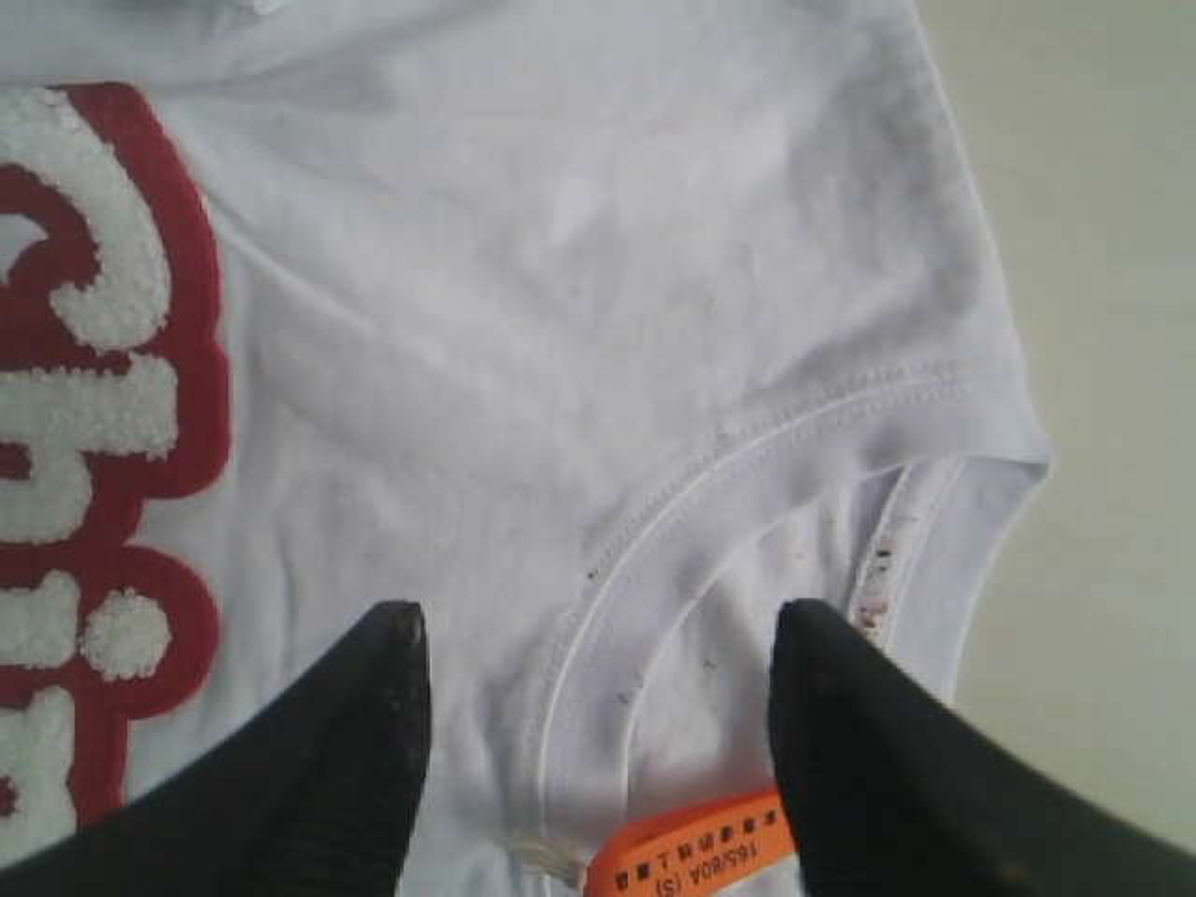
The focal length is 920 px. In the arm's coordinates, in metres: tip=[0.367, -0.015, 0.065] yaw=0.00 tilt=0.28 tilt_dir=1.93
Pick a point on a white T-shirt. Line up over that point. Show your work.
White T-shirt: pixel (617, 331)
Going straight down, the gripper lands at: (631, 538)
Gap right in the image: about -0.004 m
Gap up in the image: about 0.044 m
Image right, in the arm's axes = (cos(yaw), sin(yaw)) = (cos(0.00), sin(0.00)) = (1.000, 0.000)
Image up, in the arm's axes = (-sin(yaw), cos(yaw)) = (0.000, 1.000)
Move = gap right * image right + gap up * image up = -0.004 * (1.000, 0.000) + 0.044 * (0.000, 1.000) = (-0.004, 0.044) m
Target = tip + move = (0.367, -0.015) + (-0.004, 0.044) = (0.363, 0.029) m
Length of the move = sqrt((-0.004)^2 + 0.044^2) = 0.044 m
Lined up before the move (within 0.02 m)? 0.044 >= 0.02, so no
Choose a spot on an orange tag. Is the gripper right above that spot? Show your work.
Orange tag: pixel (692, 851)
Going straight down, the gripper lands at: (631, 538)
Gap right in the image: about 0.014 m
Gap up in the image: about -0.059 m
Image right, in the arm's axes = (cos(yaw), sin(yaw)) = (cos(0.00), sin(0.00)) = (1.000, 0.000)
Image up, in the arm's axes = (-sin(yaw), cos(yaw)) = (0.000, 1.000)
Move = gap right * image right + gap up * image up = 0.014 * (1.000, 0.000) + (-0.059) * (0.000, 1.000) = (0.014, -0.059) m
Target = tip + move = (0.367, -0.015) + (0.014, -0.059) = (0.381, -0.074) m
Length of the move = sqrt(0.014^2 + (-0.059)^2) = 0.061 m
Lined up (within 0.02 m)? 0.061 >= 0.02, so no
